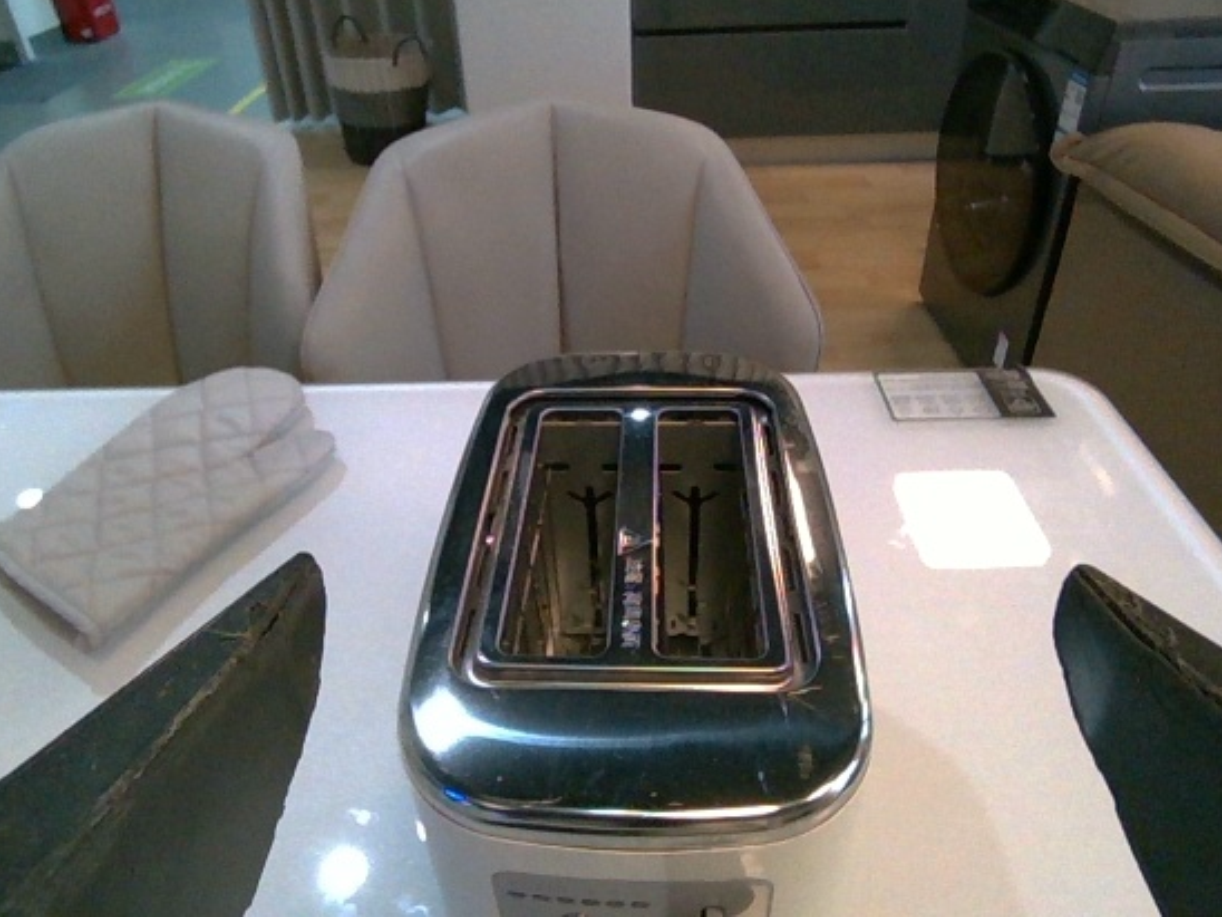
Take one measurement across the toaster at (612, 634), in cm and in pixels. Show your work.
Actual span ≈ 15.2 cm
Opposite edges: (413, 634), (857, 634)
Span in pixels = 857 - 413 = 444 px
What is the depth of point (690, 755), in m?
0.265
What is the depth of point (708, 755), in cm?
26.5
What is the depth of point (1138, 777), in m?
0.086
